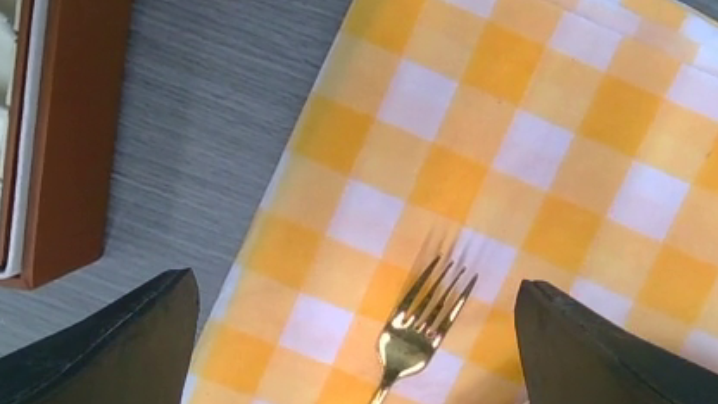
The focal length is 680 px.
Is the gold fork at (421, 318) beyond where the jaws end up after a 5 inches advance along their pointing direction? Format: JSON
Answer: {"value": false}
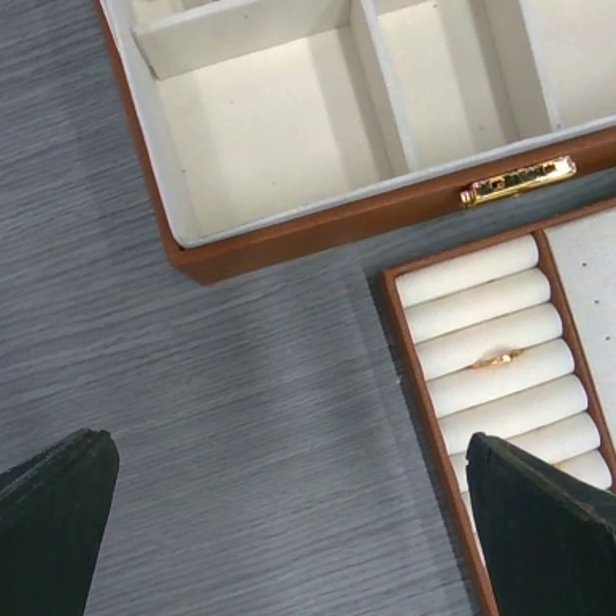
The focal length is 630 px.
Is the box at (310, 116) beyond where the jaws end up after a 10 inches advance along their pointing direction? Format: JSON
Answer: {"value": false}
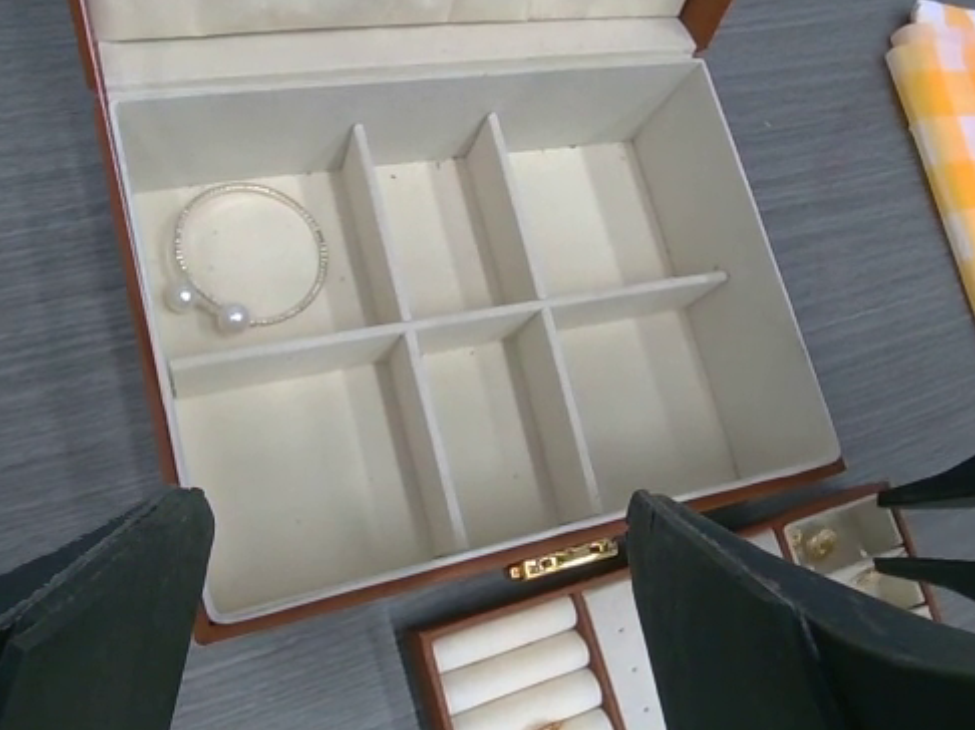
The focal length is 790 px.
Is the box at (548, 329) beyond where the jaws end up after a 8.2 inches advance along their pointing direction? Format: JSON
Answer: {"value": false}
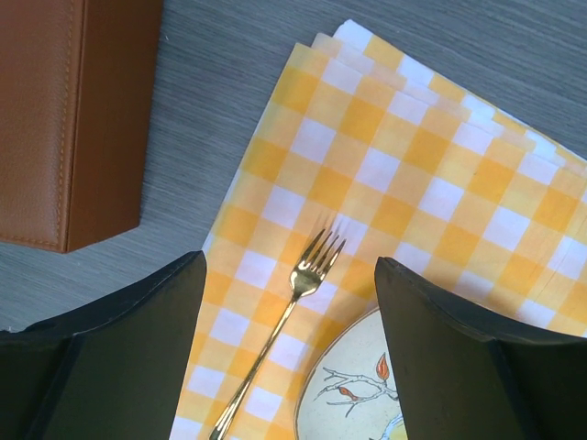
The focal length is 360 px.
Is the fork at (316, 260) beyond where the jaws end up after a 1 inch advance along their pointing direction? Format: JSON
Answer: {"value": true}
